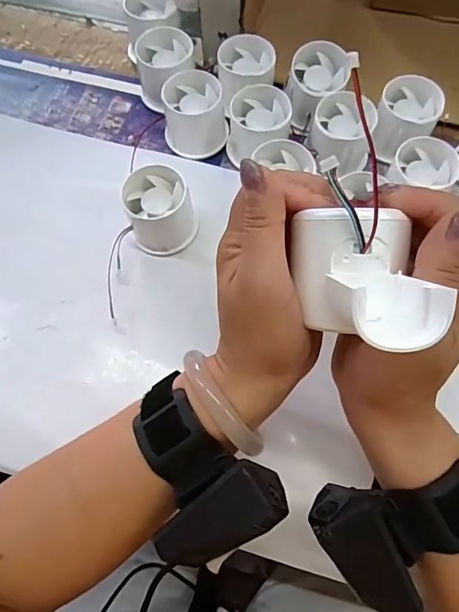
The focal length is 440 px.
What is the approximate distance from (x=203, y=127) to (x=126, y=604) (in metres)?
0.446

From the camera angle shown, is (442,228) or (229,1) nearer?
(442,228)

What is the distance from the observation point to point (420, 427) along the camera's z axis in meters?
0.216

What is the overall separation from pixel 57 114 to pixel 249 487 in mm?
391

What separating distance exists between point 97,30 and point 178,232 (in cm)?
28.1

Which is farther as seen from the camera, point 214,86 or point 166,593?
point 166,593

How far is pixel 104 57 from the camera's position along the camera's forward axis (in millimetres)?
453

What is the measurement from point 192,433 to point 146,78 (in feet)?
1.069

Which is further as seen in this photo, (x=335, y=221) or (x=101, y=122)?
(x=101, y=122)

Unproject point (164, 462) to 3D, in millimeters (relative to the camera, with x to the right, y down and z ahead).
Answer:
(-34, 82, 229)

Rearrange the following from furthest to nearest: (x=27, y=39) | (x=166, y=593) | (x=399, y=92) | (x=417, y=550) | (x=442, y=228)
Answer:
(x=27, y=39), (x=166, y=593), (x=399, y=92), (x=417, y=550), (x=442, y=228)

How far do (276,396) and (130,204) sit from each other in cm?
20.2

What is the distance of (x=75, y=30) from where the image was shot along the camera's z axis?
0.467 m

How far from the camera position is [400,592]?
0.223 meters

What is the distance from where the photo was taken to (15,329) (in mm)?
349

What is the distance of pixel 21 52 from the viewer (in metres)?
0.456

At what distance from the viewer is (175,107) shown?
0.375 m

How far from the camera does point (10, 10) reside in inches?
19.01

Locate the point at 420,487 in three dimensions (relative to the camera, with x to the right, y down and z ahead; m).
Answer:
(0.096, 0.092, 0.220)

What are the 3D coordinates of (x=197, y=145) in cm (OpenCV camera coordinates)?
(-3.0, -14.7, 39.9)

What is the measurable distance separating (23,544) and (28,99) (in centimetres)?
39.6

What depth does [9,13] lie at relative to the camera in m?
0.481

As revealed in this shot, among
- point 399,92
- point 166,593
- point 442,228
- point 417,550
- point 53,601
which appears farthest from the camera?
point 166,593
